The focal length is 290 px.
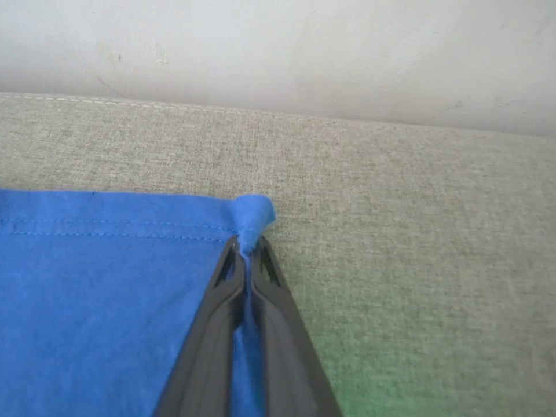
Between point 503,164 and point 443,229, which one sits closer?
point 443,229

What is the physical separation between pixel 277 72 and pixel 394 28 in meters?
0.076

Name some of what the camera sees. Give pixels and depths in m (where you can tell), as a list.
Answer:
- pale wall (249, 52): 0.188 m
- garment (41, 290)

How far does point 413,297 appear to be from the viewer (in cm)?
11.6

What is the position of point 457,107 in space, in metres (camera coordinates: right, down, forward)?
(0.135, -0.077, 0.227)

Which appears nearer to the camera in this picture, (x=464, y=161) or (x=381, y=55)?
(x=464, y=161)

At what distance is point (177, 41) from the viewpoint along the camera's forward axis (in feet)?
0.591

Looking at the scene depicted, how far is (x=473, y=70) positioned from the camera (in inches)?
7.62

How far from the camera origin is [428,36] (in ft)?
0.565

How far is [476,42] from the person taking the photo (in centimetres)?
17.4

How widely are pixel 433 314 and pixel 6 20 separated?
295mm

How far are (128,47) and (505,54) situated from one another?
0.241m

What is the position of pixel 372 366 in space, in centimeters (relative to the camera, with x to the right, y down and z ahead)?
(3.3, 5.5, 10.3)

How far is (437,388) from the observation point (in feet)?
0.341

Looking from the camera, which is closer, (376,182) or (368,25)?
(376,182)

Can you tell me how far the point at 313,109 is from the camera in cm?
23.7

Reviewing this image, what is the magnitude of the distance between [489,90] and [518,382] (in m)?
0.187

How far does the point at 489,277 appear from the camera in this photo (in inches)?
4.93
